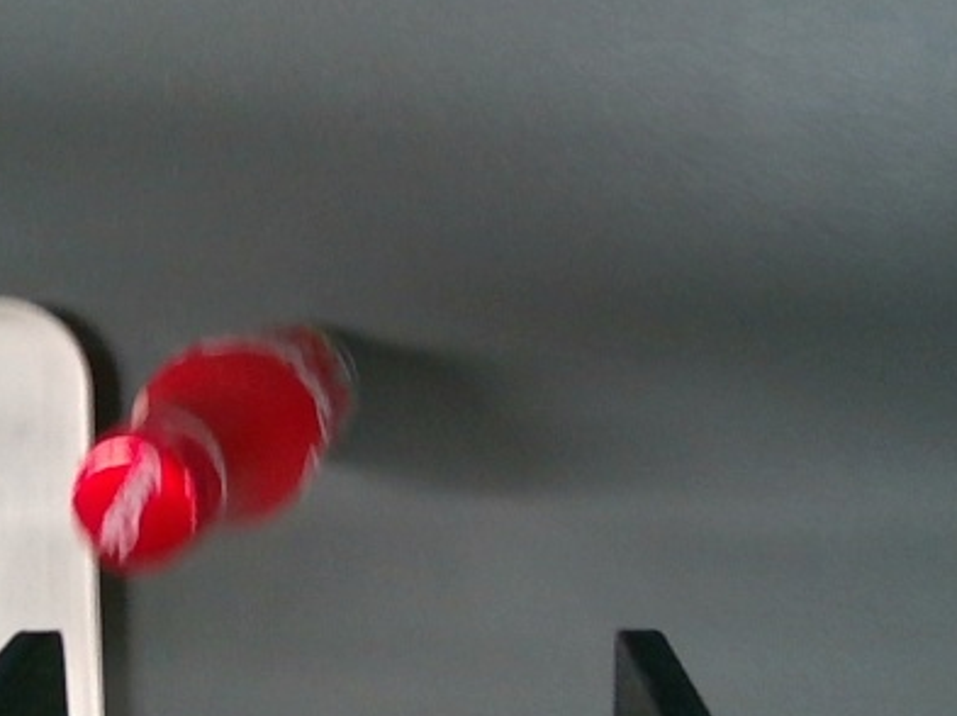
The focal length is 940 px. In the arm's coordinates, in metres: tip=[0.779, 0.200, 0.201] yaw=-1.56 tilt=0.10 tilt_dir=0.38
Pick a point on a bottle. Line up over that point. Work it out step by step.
Bottle: at (227, 434)
Spot straight below the gripper: (385, 445)
Offset right in the picture ≈ -0.032 m
Offset up in the picture ≈ 0.025 m
Picture right, in the arm's axes = (cos(yaw), sin(yaw)) = (cos(-1.56), sin(-1.56)) = (0.011, -1.000)
Picture up, in the arm's axes = (-sin(yaw), cos(yaw)) = (1.000, 0.011)
Move = offset right × picture right + offset up × picture up = -0.032 × (0.011, -1.000) + 0.025 × (1.000, 0.011) = (0.025, 0.032) m
New position = tip + move = (0.779, 0.200) + (0.025, 0.032) = (0.804, 0.232) m
Length of the move = √(0.025² + 0.032²) = 0.041 m
Lined up before the move (within 0.02 m)? 0.041 ≥ 0.02, so no
